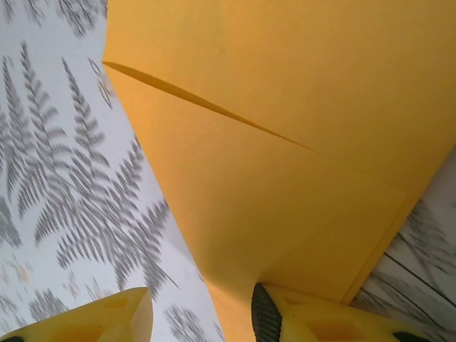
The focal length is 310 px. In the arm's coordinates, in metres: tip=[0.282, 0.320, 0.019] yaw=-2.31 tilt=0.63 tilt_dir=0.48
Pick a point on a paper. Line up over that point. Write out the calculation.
Paper: at (304, 109)
Going straight down, the gripper lands at: (221, 286)
Error right in the picture ≈ 0.024 m
Error up in the picture ≈ 0.055 m
Picture right, in the arm's axes = (cos(yaw), sin(yaw)) = (cos(-2.31), sin(-2.31)) = (-0.674, -0.739)
Picture up, in the arm's axes = (-sin(yaw), cos(yaw)) = (0.739, -0.674)
Move = error right · picture right + error up · picture up = 0.024 · (-0.674, -0.739) + 0.055 · (0.739, -0.674) = (0.024, -0.055) m
Goal = tip + move = (0.282, 0.320) + (0.024, -0.055) = (0.306, 0.265) m
Distance to move = √(0.024² + (-0.055)²) = 0.060 m
Lined up before moving (within 0.02 m)? 0.060 ≥ 0.02, so no
